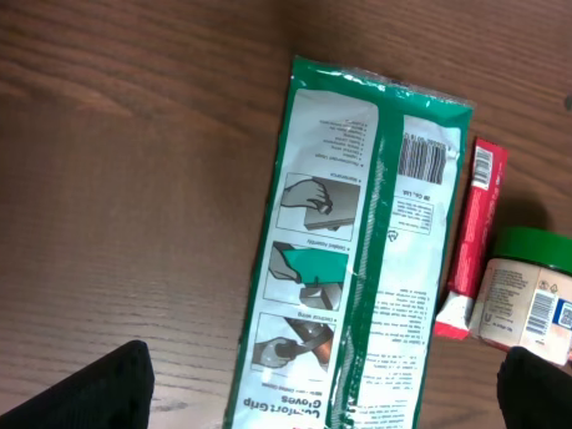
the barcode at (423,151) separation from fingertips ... 22.7cm
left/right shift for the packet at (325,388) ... left by 0.3cm
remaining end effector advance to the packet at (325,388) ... 12.4cm
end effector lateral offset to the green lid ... right by 13.7cm
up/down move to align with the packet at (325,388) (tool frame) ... down by 14.5cm
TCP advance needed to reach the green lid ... 17.0cm
